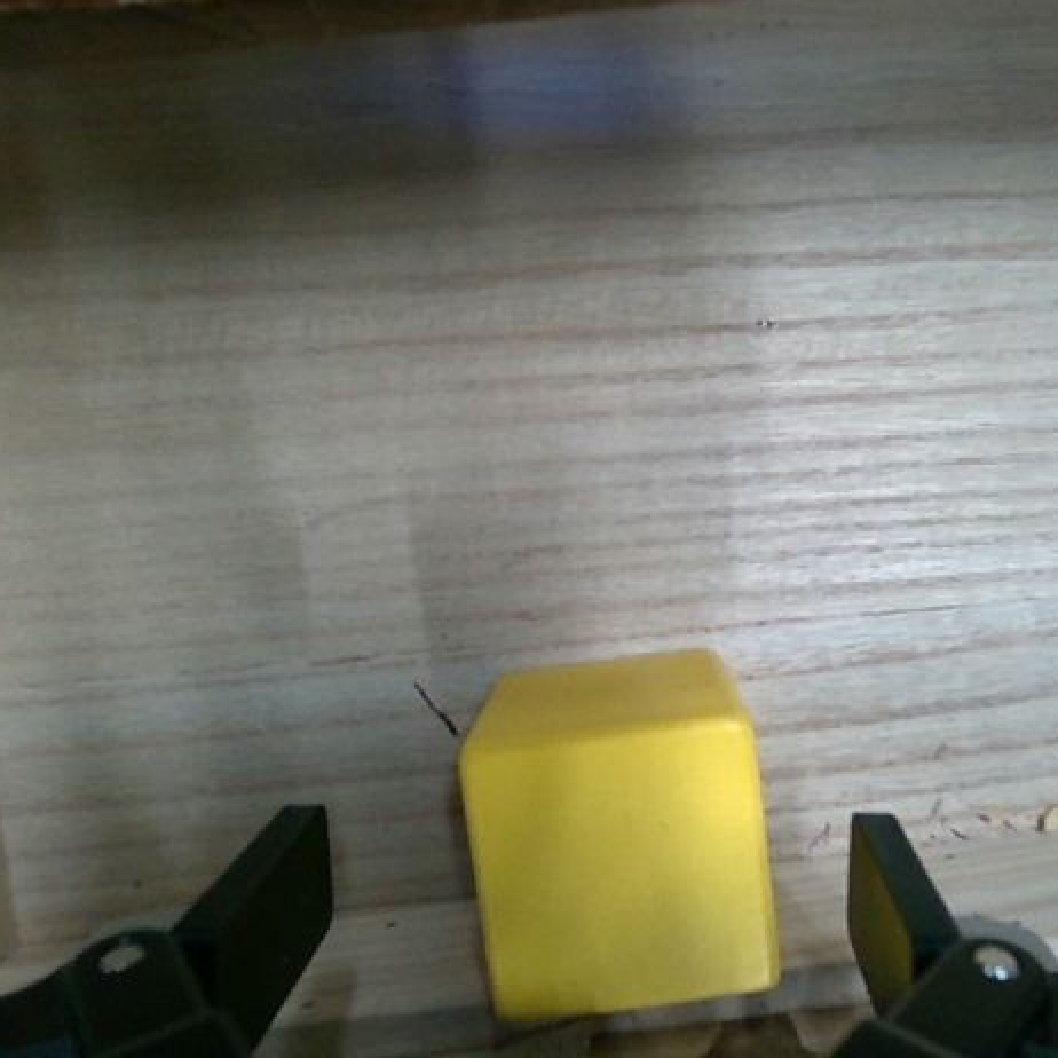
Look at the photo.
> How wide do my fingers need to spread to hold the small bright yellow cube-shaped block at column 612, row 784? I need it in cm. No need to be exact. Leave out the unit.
5
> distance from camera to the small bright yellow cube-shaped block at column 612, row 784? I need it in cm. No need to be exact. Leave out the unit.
15
